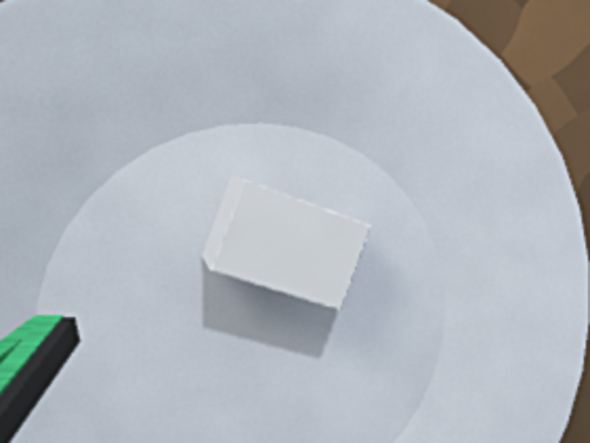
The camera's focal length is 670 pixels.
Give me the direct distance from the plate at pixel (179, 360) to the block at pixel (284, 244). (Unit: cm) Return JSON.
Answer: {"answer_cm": 5.1}
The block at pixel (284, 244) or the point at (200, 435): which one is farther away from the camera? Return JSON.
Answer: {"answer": "point at (200, 435)"}
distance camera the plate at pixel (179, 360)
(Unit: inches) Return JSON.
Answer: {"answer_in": 7.8}
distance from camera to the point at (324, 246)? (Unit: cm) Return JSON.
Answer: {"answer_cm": 17.7}
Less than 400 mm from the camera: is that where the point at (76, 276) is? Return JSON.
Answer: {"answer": true}
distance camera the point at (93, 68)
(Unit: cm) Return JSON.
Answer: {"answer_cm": 17.6}
